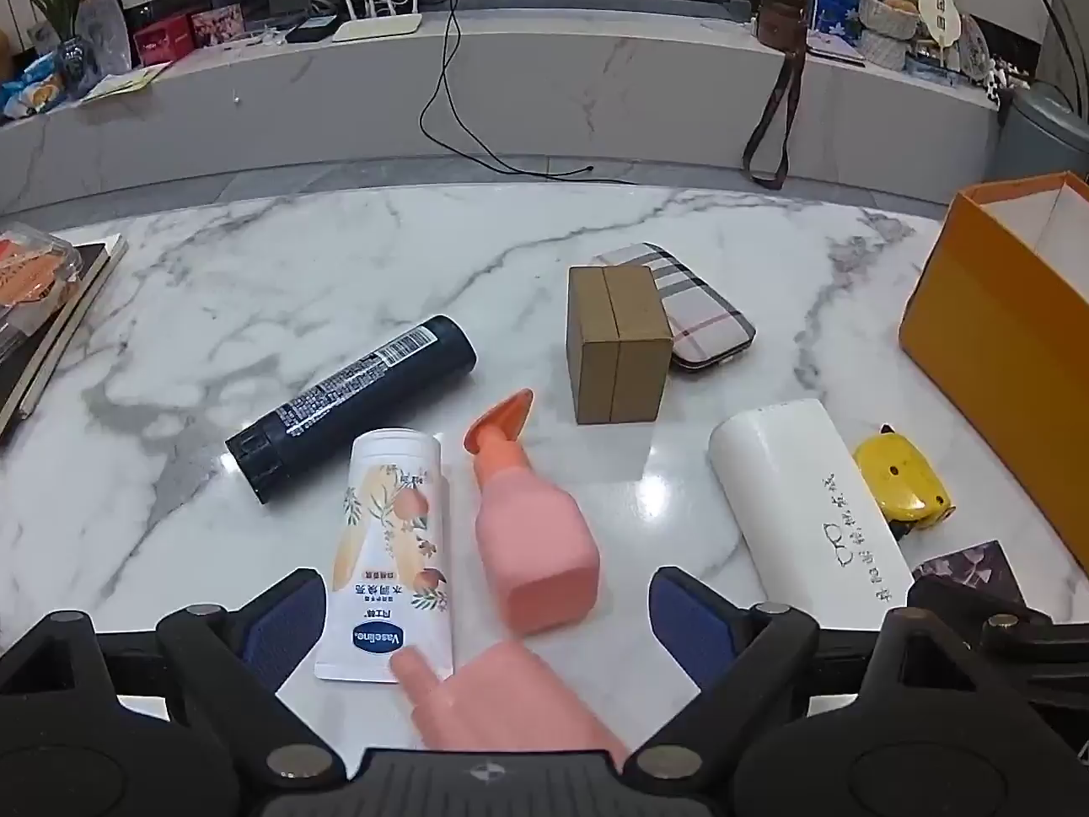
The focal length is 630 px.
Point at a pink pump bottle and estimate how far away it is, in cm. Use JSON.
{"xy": [537, 548], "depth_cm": 22.8}
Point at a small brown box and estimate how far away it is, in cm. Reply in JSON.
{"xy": [617, 319], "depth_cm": 28.4}
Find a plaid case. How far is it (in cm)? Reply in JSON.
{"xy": [710, 327], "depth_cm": 33.2}
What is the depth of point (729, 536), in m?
0.272
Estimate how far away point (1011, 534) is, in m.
0.251
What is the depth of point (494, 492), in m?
0.253
